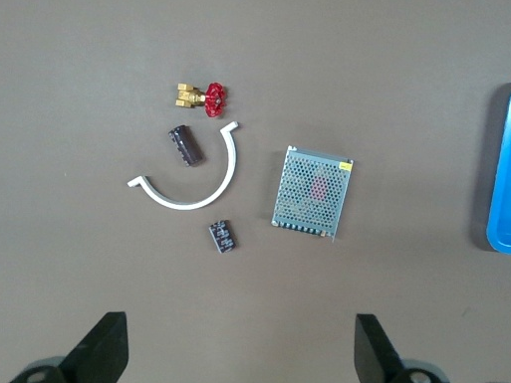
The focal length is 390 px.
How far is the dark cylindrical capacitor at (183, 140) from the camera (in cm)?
61.0
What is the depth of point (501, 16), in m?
0.570
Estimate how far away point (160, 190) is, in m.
0.637
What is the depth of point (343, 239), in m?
0.633
